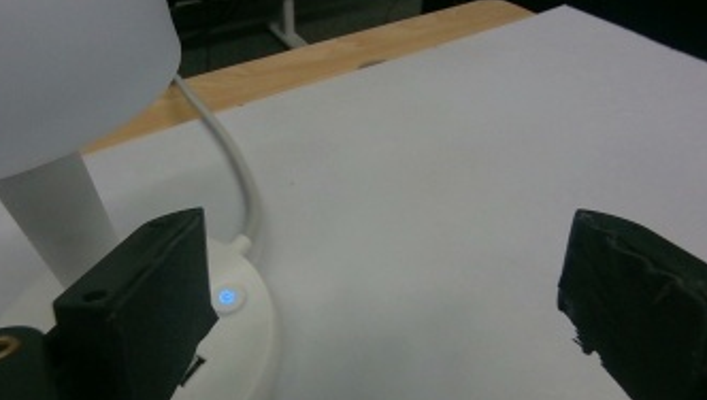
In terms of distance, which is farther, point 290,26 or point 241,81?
point 290,26

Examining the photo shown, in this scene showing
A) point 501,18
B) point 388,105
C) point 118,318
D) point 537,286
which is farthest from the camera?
point 501,18

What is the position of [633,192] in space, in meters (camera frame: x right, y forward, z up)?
(0.182, 0.304, 0.005)

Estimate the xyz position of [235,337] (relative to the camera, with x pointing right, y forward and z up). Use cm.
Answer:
(-4.8, 18.4, -5.6)

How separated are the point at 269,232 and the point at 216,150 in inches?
3.48

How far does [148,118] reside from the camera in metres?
0.349

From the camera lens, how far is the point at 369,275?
0.246 meters

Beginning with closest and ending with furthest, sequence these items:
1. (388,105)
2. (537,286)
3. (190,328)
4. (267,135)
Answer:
1. (190,328)
2. (537,286)
3. (267,135)
4. (388,105)

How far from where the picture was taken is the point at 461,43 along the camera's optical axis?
1.479 ft

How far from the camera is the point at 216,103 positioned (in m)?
0.388

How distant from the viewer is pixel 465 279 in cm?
24.7

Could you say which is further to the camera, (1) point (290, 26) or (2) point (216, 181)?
(1) point (290, 26)

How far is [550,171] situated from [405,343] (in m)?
0.170

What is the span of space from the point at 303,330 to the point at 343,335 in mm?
20

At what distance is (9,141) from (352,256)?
7.44 inches

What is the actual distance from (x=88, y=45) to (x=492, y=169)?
271 millimetres

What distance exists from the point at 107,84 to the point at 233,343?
0.122m

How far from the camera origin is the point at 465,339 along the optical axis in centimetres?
22.0

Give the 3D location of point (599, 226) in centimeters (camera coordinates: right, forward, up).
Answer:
(4.7, 8.9, -0.5)

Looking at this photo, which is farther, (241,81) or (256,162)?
(241,81)

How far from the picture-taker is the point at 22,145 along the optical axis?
83mm

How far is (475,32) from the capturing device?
19.34 inches

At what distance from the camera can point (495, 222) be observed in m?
0.279
